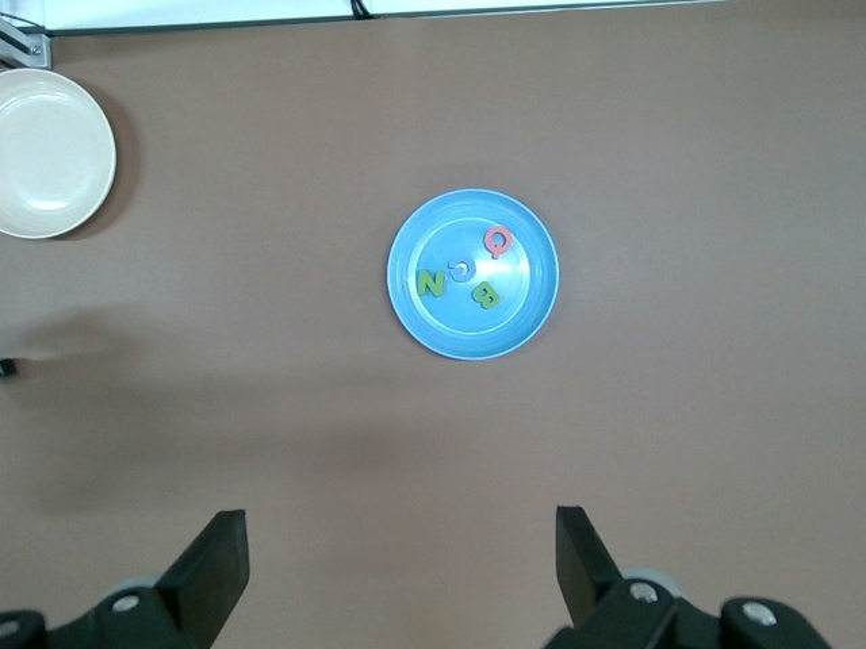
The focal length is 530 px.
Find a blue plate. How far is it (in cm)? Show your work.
Location: (407, 314)
Endpoints: (386, 275), (559, 275)
Size in the image = 559 - 386 = 173 px
Physical size ≈ 20.0 cm
Distance = focal length * physical size / size in the image = 530 * 20.0 / 173 = 61.3 cm
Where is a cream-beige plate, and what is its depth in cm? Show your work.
Location: (48, 152)
Endpoints: (58, 75), (58, 235)
Size in the image = 235 - 75 = 160 px
Physical size ≈ 19.4 cm
Distance = focal length * physical size / size in the image = 530 * 19.4 / 160 = 64.3 cm
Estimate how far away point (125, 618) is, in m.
0.10
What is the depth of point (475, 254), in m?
0.62
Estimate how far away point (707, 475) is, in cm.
62.1
